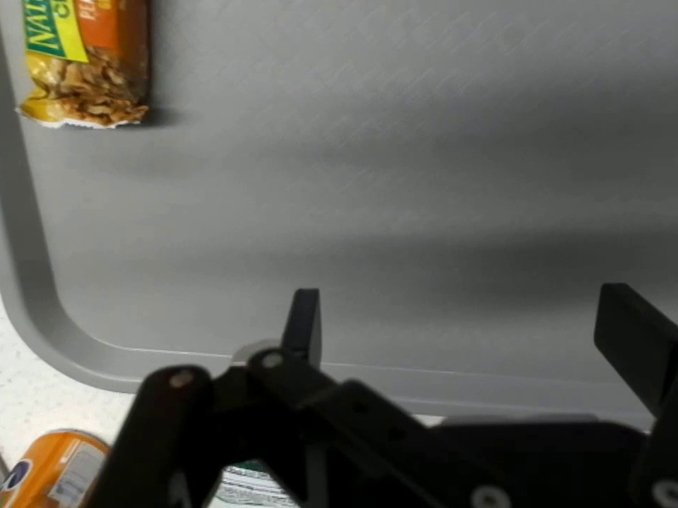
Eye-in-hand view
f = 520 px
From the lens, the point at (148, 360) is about 0.305 metres away.
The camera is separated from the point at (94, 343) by 0.303 metres.
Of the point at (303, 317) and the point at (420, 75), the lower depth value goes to the point at (303, 317).
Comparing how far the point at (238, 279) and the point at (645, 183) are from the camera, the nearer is the point at (645, 183).
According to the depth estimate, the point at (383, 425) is 0.085 metres from the camera.
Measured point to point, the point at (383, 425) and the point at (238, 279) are 0.206 metres apart.
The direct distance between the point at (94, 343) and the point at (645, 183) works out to 0.306 metres.
